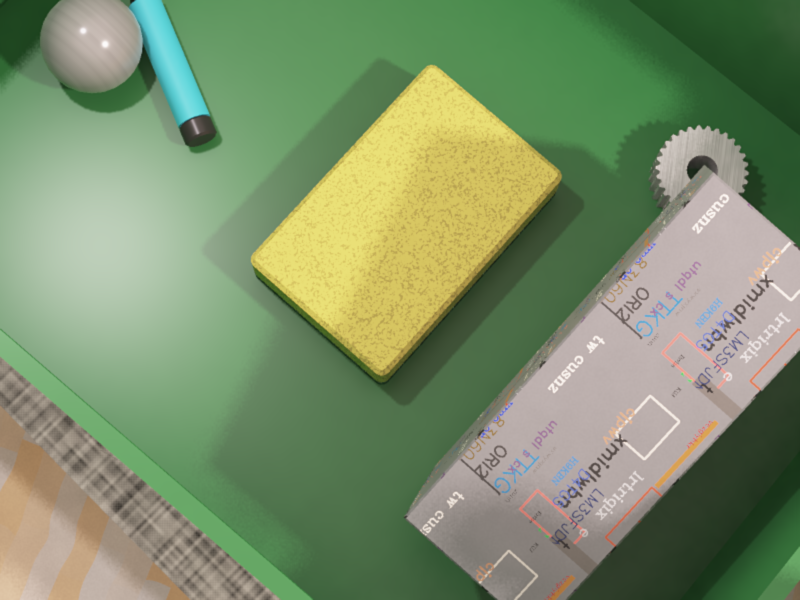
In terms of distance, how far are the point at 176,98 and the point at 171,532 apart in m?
0.18

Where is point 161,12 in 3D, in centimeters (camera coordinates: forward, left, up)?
(76.4, 10.3, 12.4)

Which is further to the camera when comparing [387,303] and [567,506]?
[387,303]

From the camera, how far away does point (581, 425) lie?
627mm

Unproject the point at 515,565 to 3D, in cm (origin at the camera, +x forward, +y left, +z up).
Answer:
(63.5, -4.1, -9.5)

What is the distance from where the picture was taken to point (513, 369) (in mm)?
748

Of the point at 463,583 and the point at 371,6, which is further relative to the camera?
the point at 371,6

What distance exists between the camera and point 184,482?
73.7 cm

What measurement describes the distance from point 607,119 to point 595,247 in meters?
0.06

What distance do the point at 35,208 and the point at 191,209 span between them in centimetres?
6.7

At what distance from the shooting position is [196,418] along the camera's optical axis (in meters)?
0.74

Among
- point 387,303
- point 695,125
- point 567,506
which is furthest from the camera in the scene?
point 695,125

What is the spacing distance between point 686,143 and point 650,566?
17.8cm

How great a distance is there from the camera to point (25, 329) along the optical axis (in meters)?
0.75

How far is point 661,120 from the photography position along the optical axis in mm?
770

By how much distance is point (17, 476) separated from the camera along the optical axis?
740 mm

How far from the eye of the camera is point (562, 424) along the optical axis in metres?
0.63
